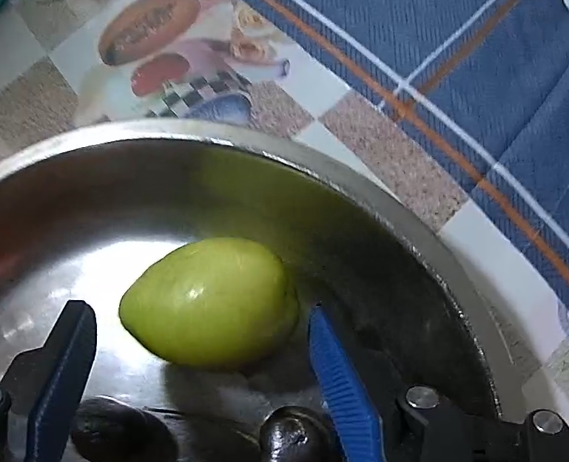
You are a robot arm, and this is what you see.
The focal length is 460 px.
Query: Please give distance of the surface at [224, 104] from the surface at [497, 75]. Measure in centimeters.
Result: 11.8
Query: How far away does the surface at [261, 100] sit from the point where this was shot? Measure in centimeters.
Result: 17.5
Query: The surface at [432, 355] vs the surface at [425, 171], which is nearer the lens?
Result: surface at [432, 355]
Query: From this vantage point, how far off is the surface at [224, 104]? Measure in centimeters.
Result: 17.6
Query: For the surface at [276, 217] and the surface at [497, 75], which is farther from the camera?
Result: surface at [497, 75]
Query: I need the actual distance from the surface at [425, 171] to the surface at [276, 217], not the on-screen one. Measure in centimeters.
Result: 6.0
